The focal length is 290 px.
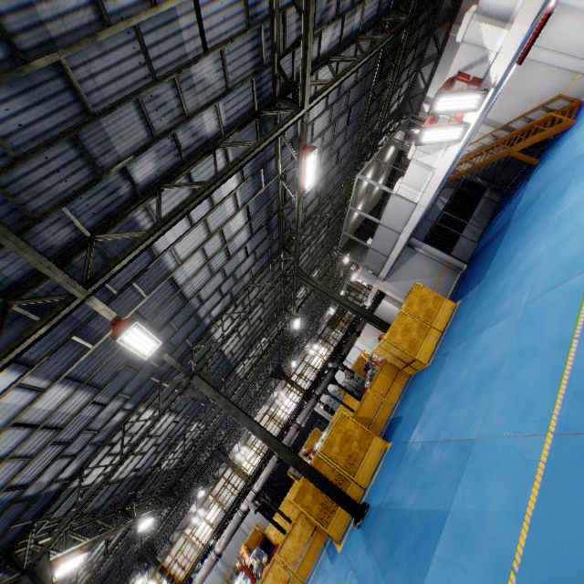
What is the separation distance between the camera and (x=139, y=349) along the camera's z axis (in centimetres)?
746

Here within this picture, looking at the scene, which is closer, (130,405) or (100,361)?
(100,361)

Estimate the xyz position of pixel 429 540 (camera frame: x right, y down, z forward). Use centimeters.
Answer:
(280, 507, 595)

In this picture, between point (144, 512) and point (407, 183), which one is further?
point (144, 512)

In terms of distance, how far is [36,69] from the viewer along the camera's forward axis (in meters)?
4.21

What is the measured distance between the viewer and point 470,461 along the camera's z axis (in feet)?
20.5

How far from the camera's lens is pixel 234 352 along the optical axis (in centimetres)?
1850

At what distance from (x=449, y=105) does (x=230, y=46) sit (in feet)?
20.9

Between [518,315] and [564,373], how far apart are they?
3.34m

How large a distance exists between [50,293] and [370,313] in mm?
12993

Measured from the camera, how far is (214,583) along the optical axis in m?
31.7

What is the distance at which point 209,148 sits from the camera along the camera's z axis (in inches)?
299

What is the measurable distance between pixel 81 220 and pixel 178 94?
336 centimetres

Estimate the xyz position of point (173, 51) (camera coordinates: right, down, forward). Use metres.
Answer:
(-2.33, -4.73, 5.75)

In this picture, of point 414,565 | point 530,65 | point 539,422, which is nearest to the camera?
point 539,422

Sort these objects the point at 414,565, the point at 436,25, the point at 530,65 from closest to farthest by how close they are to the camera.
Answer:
1. the point at 414,565
2. the point at 530,65
3. the point at 436,25

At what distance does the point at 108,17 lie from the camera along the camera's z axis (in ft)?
15.0

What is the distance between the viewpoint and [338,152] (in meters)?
15.3

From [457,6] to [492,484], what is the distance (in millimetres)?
22476

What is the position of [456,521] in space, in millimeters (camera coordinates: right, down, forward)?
(3120, 4347, 5531)

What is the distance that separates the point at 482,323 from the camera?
10266 mm

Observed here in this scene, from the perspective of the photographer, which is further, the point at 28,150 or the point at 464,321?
the point at 464,321

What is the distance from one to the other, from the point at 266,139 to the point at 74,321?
676 cm
